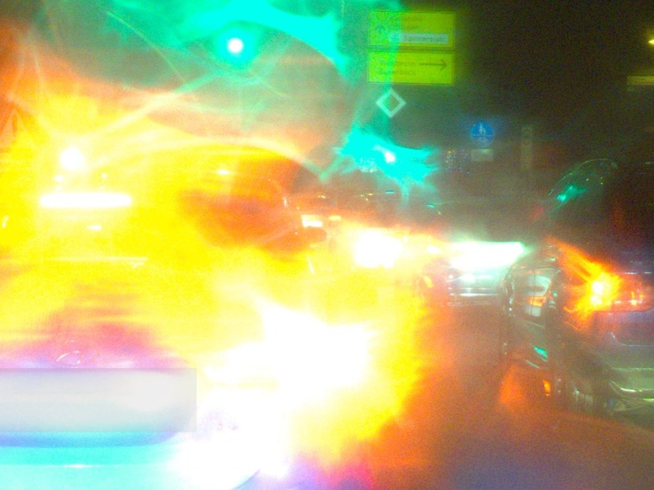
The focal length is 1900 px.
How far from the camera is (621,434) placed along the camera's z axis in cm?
1069

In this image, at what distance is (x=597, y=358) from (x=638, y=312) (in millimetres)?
341

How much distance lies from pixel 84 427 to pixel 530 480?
540 centimetres

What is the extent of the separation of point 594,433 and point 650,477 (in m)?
0.40

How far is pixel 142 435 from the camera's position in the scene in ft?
17.8

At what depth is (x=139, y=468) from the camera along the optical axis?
5460mm

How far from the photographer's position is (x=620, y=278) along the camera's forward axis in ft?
35.2

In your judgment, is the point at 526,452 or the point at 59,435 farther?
the point at 526,452

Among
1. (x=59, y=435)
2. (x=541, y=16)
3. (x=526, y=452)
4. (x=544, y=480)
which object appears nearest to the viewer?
(x=59, y=435)

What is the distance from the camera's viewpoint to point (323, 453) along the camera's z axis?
5.53m

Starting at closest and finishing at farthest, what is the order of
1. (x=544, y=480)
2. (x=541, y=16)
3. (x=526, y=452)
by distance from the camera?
(x=544, y=480), (x=526, y=452), (x=541, y=16)

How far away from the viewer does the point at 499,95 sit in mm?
45846

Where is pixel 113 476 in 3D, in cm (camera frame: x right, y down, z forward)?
(-61, 66, 544)

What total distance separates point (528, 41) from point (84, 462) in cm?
4093

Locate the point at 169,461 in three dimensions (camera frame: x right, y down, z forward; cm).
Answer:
(-45, 62, 545)

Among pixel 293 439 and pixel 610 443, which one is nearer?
pixel 293 439

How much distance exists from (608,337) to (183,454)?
5587mm

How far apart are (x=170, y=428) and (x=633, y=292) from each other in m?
5.68

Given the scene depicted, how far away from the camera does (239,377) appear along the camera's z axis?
5.55 meters

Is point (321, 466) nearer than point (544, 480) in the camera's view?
Yes

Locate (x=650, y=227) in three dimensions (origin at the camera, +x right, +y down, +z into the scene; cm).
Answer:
(181, -9, 1073)

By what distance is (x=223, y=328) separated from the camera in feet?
18.0

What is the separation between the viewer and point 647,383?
1067 cm
